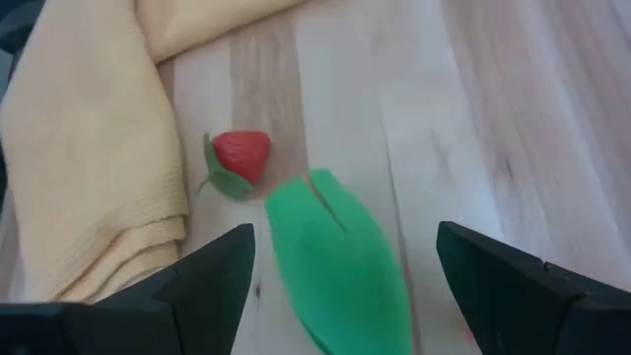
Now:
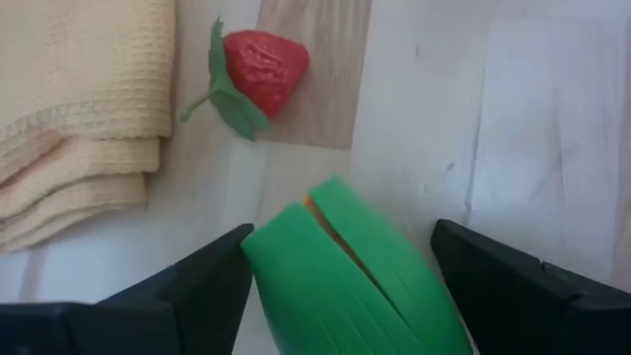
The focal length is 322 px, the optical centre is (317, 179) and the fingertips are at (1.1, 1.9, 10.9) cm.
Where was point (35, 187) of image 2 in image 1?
[106, 269]
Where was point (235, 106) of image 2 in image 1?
[227, 180]
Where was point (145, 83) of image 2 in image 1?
[167, 181]
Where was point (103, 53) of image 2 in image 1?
[137, 169]
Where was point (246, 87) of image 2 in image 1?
[232, 166]
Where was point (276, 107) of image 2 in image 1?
[255, 174]
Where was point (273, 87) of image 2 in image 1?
[250, 162]
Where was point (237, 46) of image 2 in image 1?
[221, 144]
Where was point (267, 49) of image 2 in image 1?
[241, 141]
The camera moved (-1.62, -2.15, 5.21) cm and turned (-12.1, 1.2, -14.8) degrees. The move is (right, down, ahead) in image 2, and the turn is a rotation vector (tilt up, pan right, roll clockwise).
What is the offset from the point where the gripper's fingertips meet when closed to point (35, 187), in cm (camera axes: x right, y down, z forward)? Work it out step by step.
Match in image 1: (106, 269)
Lens distortion: small
With the camera's turn undone = (106, 269) rotated by (12.1, -1.2, 14.8) degrees = (93, 144)
Shift in x = 93 − 35 = 58 px
Pixels from centre = 93 − 317 = -224 px
Depth = (focal length × move right − pixels from centre × move ahead) ÷ shift = (322 × (-1.62) − (-224) × 5.21) ÷ 58 = (-521.64 − (-1167.04)) ÷ 58 = 645.4 ÷ 58 = 11.1 cm
Right of the camera = (x − centre x) × depth ÷ focal length = (35 − 317) × 11.1 ÷ 322 = -9.7 cm
Down from the camera = (y − centre y) × depth ÷ focal length = (187 − 179) × 11.1 ÷ 322 = 0.3 cm
From the fingertips = (right, down, depth) − fingertips = (-9.7, 0.3, 11.1) − (1.1, 1.9, 10.9) = (-10.8, -1.6, 0.2) cm
Between the fingers? no
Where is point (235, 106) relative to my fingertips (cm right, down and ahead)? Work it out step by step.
Match in image 1: (227, 180)
Lens distortion: small
With the camera's turn undone = (227, 180) rotated by (12.1, -1.2, 14.8) degrees = (229, 86)
Shift in y = 86 − 106 = -20 px
Pixels from centre = 86 − 179 = -93 px
Depth = (focal length × move down − pixels from centre × move ahead) ÷ shift = (322 × (-2.15) − (-93) × 5.21) ÷ (-20) = (-692.3 − (-484.53)) ÷ (-20) = -207.77 ÷ (-20) = 10.4 cm
Right of the camera = (x − centre x) × depth ÷ focal length = (235 − 317) × 10.4 ÷ 322 = -2.6 cm
Down from the camera = (y − centre y) × depth ÷ focal length = (106 − 179) × 10.4 ÷ 322 = -2.4 cm
From the fingertips = (right, down, depth) − fingertips = (-2.6, -2.4, 10.4) − (1.1, 1.9, 10.9) = (-3.7, -4.3, -0.5) cm
Between the fingers? no
